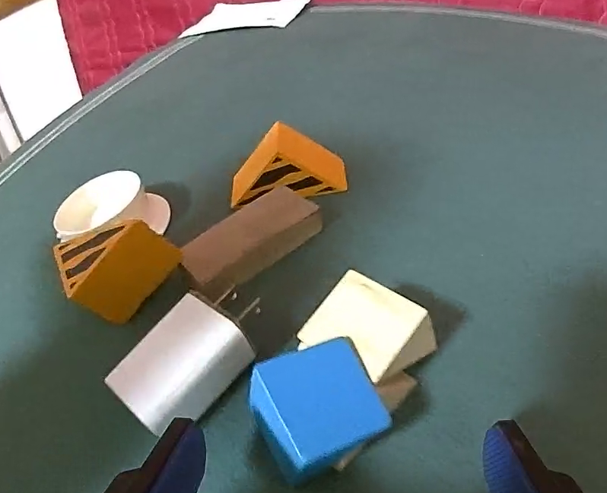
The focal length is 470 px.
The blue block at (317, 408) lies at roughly 11 centimeters from the camera.
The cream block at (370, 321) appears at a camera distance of 13 centimeters.
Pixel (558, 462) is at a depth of 11 centimeters.
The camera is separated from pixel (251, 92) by 34 centimeters.
